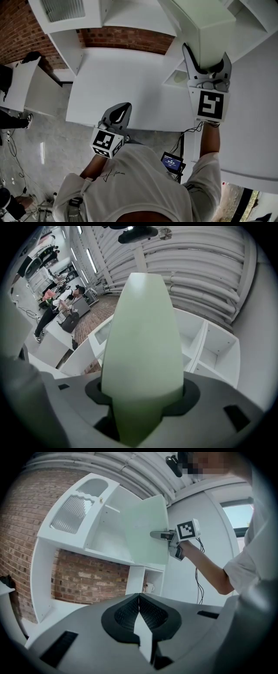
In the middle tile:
**Question:** what depth is the spot at pixel (113, 284) at
Reply in plain English.
**Answer:** It's about 1.867 m away.

**Question:** i need the depth for the spot at pixel (83, 367)
Reply in plain English.
**Answer:** About 0.558 m.

**Question:** Who's closer to the camera, the board at (141, 352) or the spot at pixel (177, 314)? Reply in plain English.
**Answer:** That's the board at (141, 352).

**Question:** distance camera the spot at pixel (137, 388)
Reply in plain English.
**Answer:** It's about 0.045 m away.

**Question:** Okay, the spot at pixel (110, 289) versus the spot at pixel (124, 323): which one's closer to the camera? Reply in plain English.
**Answer:** The closer one is the spot at pixel (124, 323).

